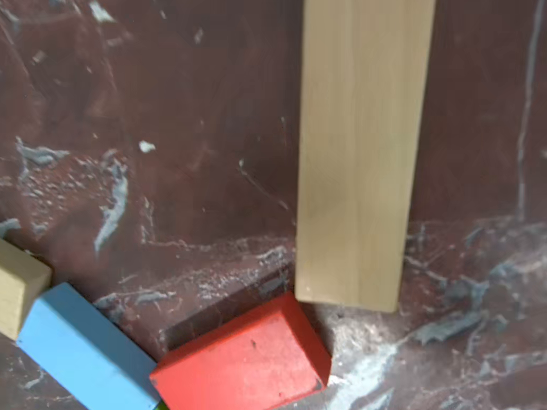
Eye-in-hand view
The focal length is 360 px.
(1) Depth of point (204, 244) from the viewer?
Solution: The camera sees point (204, 244) at a depth of 128 millimetres.
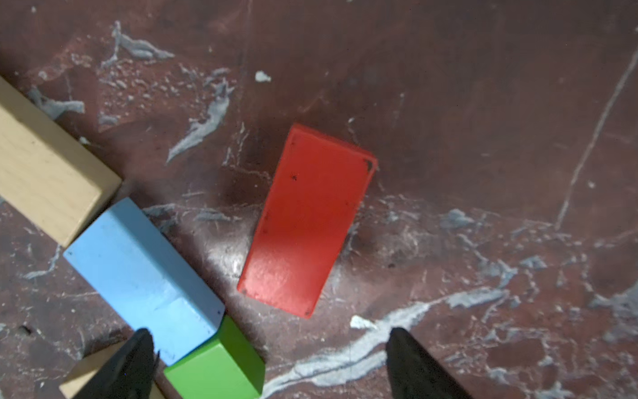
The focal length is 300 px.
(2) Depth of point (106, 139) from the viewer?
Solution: The camera sees point (106, 139) at a depth of 106 millimetres.
